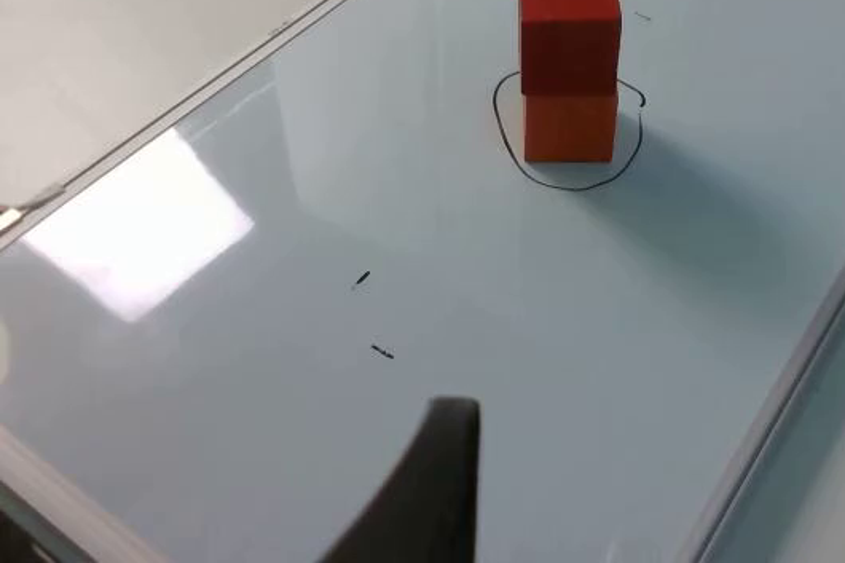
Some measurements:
For horizontal centring in the image, the orange cube at 568,128 has to move to the left.
The orange cube at 568,128 is the target; the vertical direction the resting cube at 568,3 needs to travel in the image is down.
Answer: to be horizontally centred in the photo, the resting cube at 568,3 moves left.
